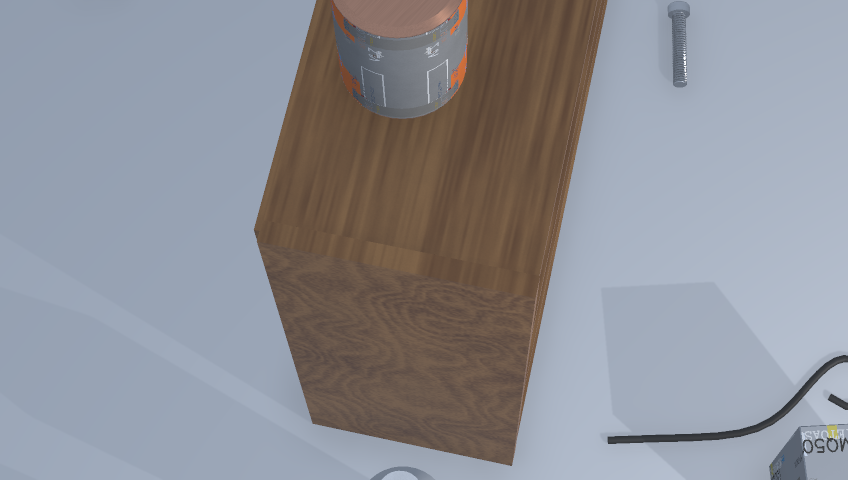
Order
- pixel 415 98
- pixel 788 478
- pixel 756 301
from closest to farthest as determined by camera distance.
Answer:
pixel 415 98
pixel 788 478
pixel 756 301

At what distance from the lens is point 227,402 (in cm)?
136.0

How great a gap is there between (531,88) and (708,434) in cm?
44.5

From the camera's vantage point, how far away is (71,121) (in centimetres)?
144.8

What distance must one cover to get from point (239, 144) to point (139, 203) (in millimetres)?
96

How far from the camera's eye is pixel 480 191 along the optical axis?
0.98m

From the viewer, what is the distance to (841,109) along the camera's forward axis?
1.44 m

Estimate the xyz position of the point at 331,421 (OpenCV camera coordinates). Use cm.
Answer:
(-7.2, 14.0, 133.2)

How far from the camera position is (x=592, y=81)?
145.3cm

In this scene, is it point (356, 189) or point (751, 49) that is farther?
point (751, 49)

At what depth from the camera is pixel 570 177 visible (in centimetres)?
140.8

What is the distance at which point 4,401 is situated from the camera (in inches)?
53.68

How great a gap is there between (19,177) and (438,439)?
420 millimetres

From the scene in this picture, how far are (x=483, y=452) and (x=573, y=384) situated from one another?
0.10 m

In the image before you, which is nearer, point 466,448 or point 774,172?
point 466,448

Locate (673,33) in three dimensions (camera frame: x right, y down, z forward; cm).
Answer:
(21.1, -17.4, 145.4)

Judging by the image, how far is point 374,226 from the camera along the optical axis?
97.1 centimetres
